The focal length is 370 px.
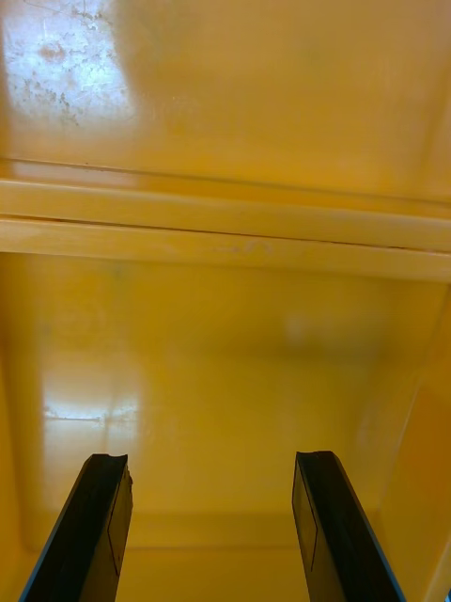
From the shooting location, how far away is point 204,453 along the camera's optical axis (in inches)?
11.33

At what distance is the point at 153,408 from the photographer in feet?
0.89

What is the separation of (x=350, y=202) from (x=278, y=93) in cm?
7.4

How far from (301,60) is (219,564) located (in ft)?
1.27

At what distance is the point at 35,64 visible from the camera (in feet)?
0.63

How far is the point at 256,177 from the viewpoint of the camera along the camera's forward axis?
0.718 feet

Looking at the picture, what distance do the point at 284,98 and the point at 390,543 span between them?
0.35 m

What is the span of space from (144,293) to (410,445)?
23.8 centimetres

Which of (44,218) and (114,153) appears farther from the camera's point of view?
(114,153)

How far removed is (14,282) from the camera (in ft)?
0.76

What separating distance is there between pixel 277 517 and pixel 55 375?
223 mm

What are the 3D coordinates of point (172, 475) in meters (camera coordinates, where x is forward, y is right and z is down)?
(0.293, -0.035, 0.146)

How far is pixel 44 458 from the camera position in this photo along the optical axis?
0.917 feet

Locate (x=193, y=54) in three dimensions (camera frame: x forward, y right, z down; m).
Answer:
(0.195, -0.012, -0.126)

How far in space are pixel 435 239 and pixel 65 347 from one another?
0.745 feet

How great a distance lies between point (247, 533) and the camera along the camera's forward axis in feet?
1.05

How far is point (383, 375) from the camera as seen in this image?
0.898 ft

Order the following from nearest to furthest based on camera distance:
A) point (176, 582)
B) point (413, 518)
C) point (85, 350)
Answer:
point (85, 350)
point (413, 518)
point (176, 582)

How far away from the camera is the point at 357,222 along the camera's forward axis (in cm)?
16.7

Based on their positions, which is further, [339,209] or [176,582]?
[176,582]

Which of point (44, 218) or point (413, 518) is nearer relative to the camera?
point (44, 218)

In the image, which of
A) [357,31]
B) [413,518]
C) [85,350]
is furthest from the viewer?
[413,518]

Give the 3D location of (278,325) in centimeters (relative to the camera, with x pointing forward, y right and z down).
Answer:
(25.3, 4.2, 2.3)
